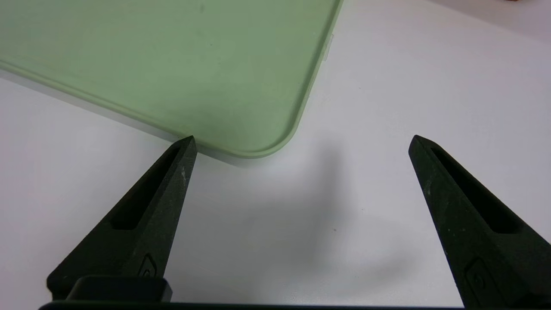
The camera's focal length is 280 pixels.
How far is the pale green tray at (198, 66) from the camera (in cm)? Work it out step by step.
Actual span ≈ 20.1 cm
Edges: (29, 78), (313, 78)
Span in pixels = 313 - 29 = 284 px
Distance from the camera = focal length × actual span / span in pixels = 280 × 20.1 / 284 = 19.8 cm
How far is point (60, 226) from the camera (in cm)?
16.7
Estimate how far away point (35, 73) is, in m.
0.19
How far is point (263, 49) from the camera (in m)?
0.23
